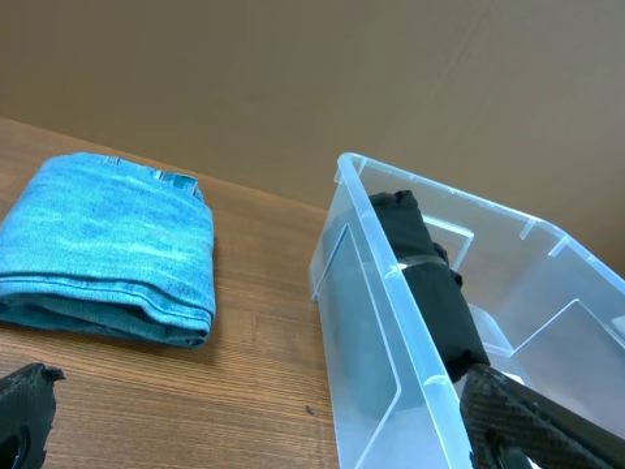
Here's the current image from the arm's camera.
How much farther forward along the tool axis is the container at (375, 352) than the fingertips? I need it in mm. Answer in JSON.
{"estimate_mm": 127}

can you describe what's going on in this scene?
a folded piece of denim-like fabric sits on a wooden surface, with a see-through plastic bin to the right. a dark bundle is in the bin, near its left side. black gripper fingers poke in at the bottom corners, and there's a plain brownish backdrop behind it all.

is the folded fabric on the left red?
no, it's blue

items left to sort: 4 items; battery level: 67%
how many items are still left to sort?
4 items

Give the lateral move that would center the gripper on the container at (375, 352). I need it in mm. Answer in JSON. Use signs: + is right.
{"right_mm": 69}

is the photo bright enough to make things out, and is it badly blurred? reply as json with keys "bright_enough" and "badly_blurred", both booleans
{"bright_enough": true, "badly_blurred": false}

